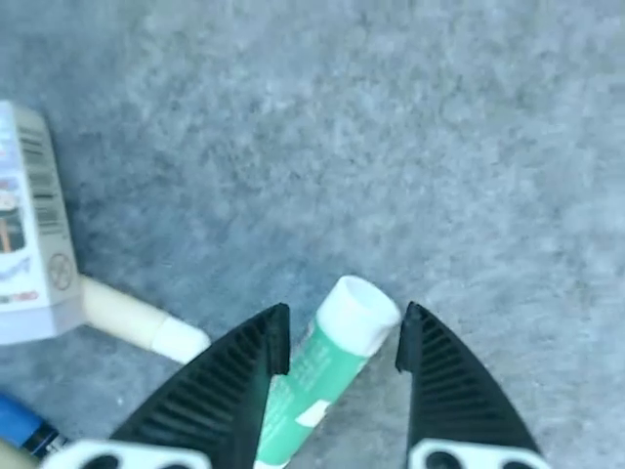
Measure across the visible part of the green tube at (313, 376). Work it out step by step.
Real span: about 1.6 cm
Edge pixels: (291, 359), (339, 395)
Span in the image = sqrt((339 - 291)^2 + (395 - 359)^2) = 60 px
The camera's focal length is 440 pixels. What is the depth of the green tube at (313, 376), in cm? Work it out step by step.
Depth = focal length * real span / span in the image = 440 * 1.6 / 60 = 11.7 cm
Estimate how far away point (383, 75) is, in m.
0.108
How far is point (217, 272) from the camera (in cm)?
13.0
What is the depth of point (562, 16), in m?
0.100
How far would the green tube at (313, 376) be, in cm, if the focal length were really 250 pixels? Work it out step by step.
Depth = focal length * real span / span in the image = 250 * 1.6 / 60 = 6.7 cm
